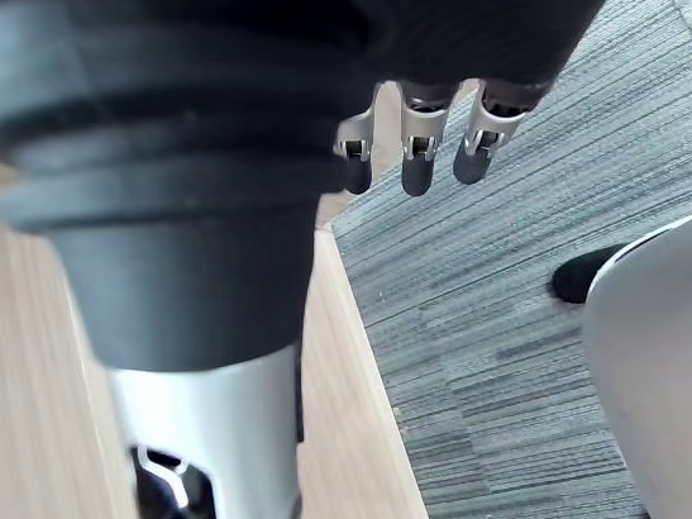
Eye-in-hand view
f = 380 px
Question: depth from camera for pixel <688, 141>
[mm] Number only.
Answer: 472

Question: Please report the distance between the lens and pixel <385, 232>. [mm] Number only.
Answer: 686

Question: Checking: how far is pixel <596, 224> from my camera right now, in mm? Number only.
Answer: 517

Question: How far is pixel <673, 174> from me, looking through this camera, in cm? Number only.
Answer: 47.7

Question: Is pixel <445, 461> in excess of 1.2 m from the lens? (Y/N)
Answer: N.

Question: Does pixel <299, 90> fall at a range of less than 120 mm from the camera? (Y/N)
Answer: Y.

